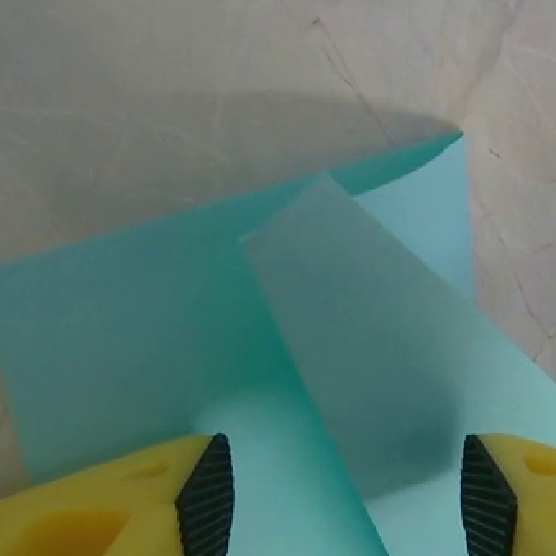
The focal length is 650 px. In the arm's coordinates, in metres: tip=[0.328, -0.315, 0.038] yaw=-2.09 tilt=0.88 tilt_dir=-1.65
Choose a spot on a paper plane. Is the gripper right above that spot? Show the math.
Paper plane: at (366, 351)
Where the gripper would land: (269, 434)
Offset right in the image ~ 0.014 m
Offset up in the image ~ 0.012 m
Image right, in the arm's axes = (cos(yaw), sin(yaw)) = (cos(-2.09), sin(-2.09)) = (-0.496, -0.868)
Image up, in the arm's axes = (-sin(yaw), cos(yaw)) = (0.868, -0.496)
Move = offset right * image right + offset up * image up = 0.014 * (-0.496, -0.868) + 0.012 * (0.868, -0.496) = (0.003, -0.018) m
New position = tip + move = (0.328, -0.315) + (0.003, -0.018) = (0.331, -0.333) m
Length of the move = sqrt(0.003**2 + (-0.018)**2) = 0.018 m
Lined up (within 0.02 m)? 0.018 < 0.02, so yes
